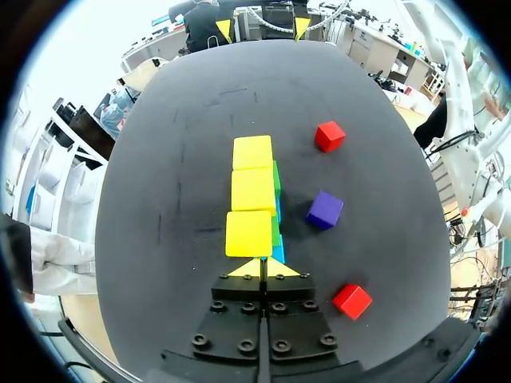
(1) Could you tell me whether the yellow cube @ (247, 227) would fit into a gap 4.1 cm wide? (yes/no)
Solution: Yes.
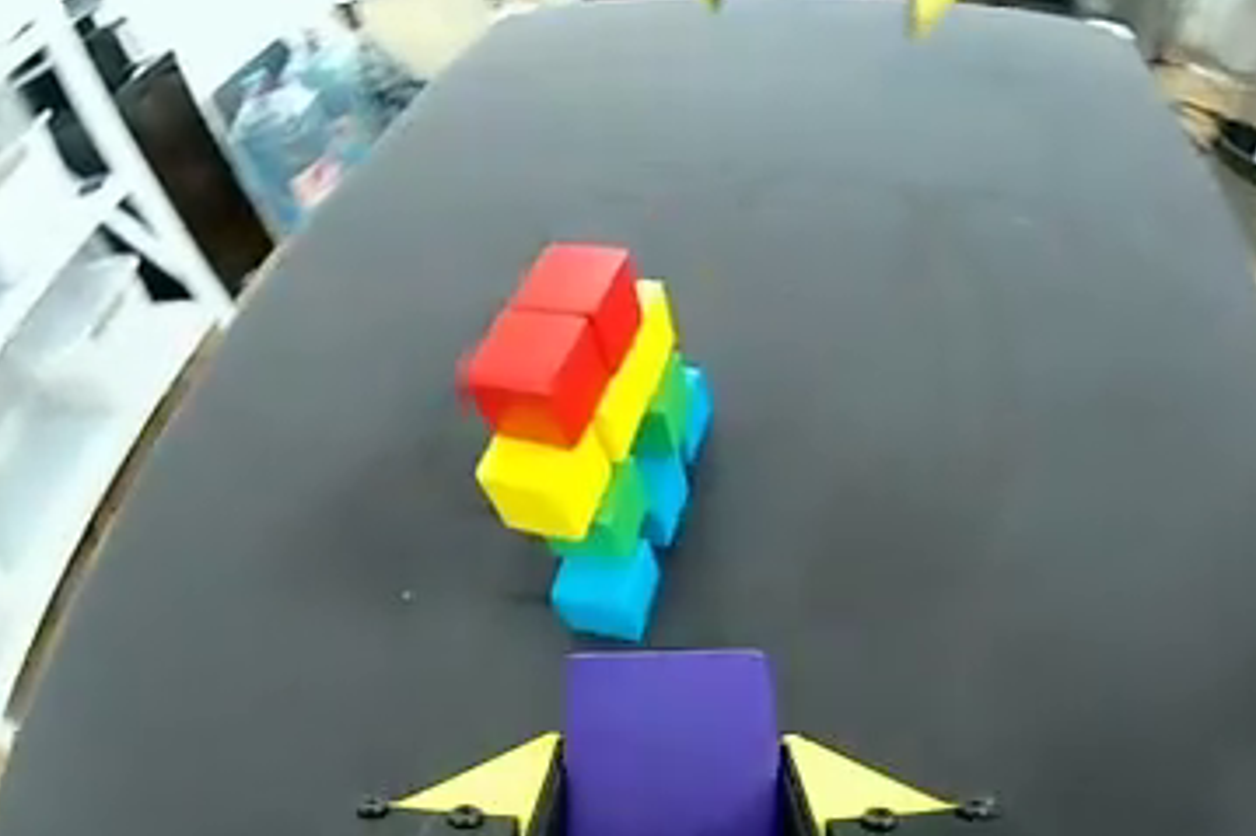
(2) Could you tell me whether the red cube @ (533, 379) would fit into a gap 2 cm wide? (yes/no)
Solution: No.
